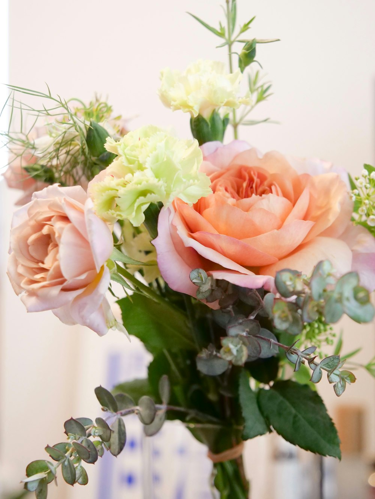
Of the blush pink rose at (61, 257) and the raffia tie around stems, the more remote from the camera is the raffia tie around stems.
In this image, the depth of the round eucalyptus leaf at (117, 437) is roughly 13.7 inches.
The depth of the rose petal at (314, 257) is 13.4 inches.
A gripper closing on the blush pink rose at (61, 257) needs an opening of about 2.4 inches.
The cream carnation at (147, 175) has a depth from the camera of 12.1 inches.
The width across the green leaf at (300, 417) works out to 1.1 inches.
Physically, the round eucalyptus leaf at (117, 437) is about 0.7 inches in length.
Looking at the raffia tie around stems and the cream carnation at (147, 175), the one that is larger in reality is the cream carnation.
